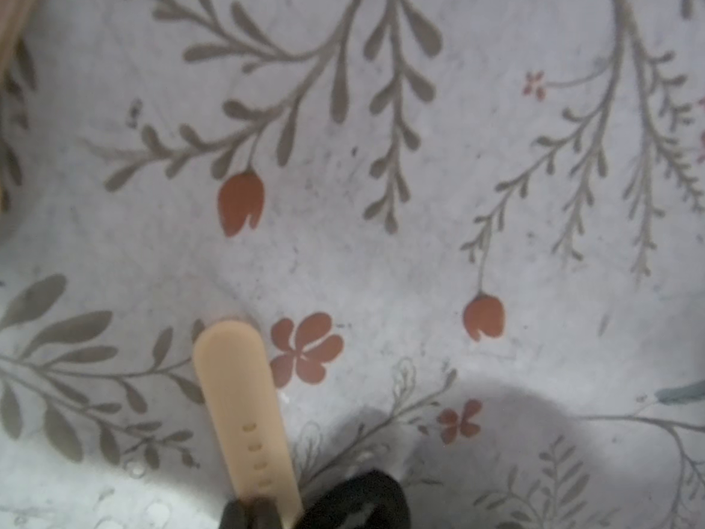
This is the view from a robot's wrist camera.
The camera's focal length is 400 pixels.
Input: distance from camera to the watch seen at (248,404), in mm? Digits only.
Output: 76
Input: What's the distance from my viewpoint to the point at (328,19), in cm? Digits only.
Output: 6.1
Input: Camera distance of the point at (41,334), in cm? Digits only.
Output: 5.9
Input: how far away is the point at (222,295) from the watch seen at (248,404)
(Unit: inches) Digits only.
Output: 0.9
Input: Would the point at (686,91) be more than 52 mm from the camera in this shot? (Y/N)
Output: Y
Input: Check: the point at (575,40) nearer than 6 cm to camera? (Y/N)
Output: N
